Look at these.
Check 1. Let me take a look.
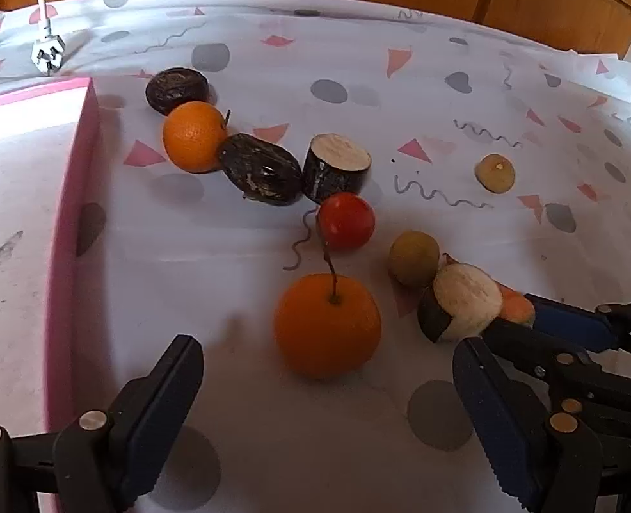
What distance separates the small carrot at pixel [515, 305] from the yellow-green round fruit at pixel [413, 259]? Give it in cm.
5.5 cm
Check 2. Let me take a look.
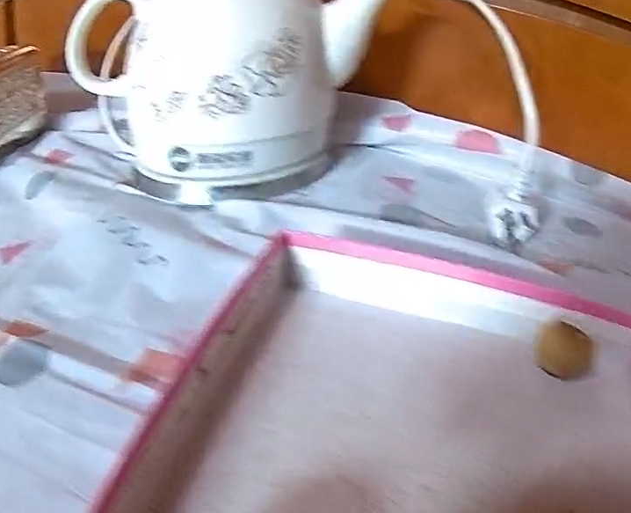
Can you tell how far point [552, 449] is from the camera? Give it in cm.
19.2 cm
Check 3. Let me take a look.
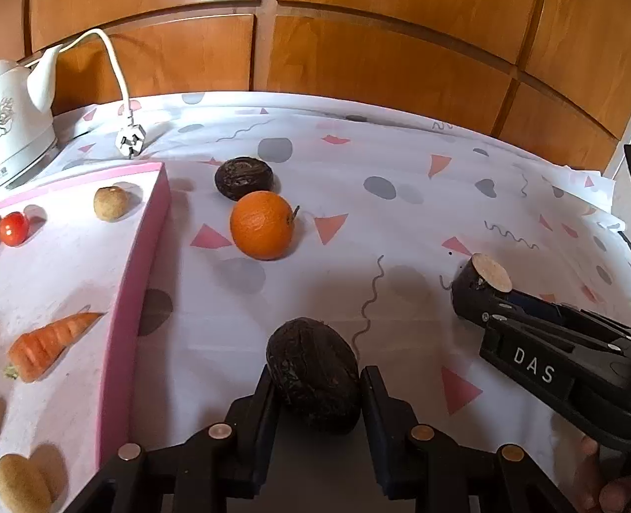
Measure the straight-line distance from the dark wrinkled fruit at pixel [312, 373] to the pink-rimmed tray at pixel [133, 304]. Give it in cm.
9.0 cm
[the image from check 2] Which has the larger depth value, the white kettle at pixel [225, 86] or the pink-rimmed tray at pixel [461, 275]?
The white kettle
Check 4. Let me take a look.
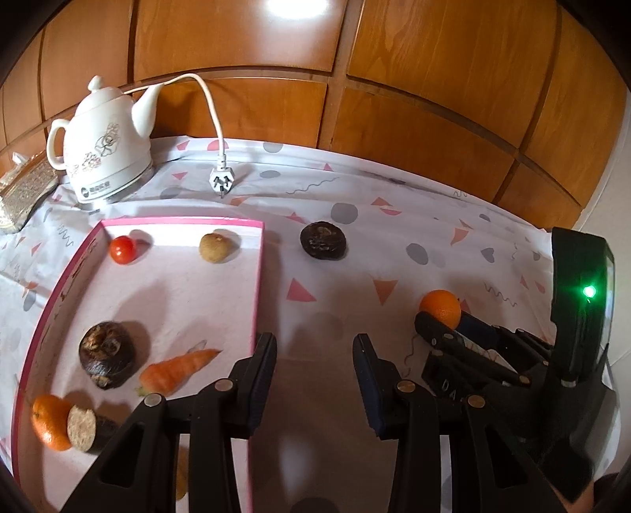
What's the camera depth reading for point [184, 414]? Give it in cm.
6.4 cm
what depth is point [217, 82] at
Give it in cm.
27.6 cm
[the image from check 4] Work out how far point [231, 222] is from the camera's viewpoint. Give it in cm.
20.1 cm
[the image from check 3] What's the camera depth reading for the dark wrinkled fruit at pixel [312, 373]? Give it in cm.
9.6 cm
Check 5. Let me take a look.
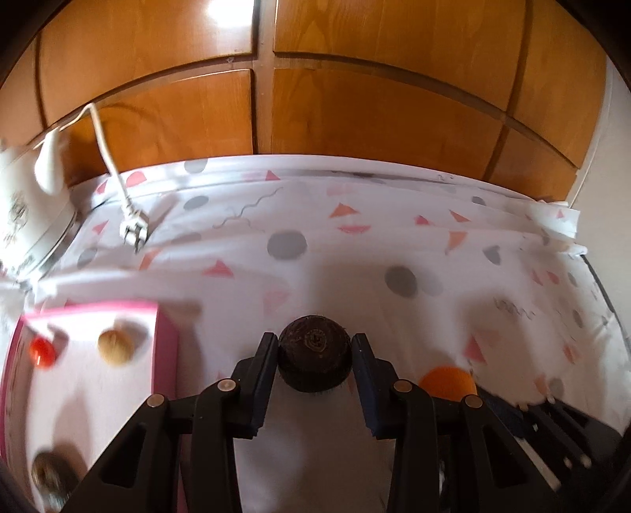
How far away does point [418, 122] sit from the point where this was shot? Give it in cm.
26.7 cm
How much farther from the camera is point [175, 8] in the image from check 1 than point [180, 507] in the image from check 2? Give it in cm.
17.9 cm
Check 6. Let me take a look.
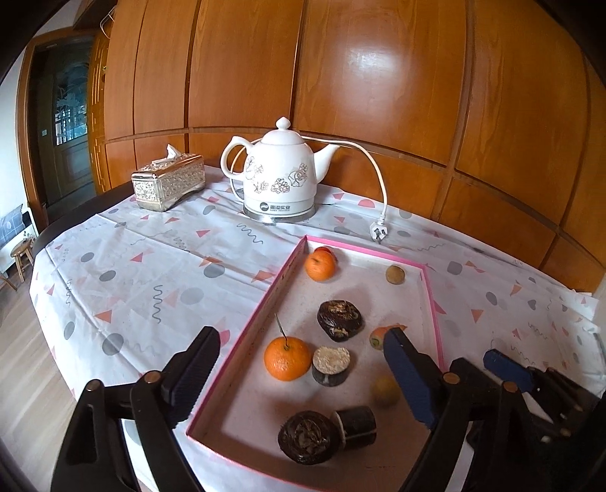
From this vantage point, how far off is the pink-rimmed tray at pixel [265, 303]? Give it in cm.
23.7 cm
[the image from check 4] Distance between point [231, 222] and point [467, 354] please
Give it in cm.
20.6 cm
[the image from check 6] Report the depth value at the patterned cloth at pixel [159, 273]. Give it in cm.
29.3 cm
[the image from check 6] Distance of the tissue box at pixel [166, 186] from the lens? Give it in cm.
44.3 cm
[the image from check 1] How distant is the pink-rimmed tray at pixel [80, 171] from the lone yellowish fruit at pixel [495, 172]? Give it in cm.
25.4 cm
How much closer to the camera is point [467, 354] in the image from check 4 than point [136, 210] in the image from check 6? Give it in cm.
34.8 cm
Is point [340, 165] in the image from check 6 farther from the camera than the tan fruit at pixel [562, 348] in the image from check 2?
Yep
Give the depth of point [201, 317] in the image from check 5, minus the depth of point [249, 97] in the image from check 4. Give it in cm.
-14.9 cm
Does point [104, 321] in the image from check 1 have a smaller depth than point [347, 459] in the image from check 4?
Nope
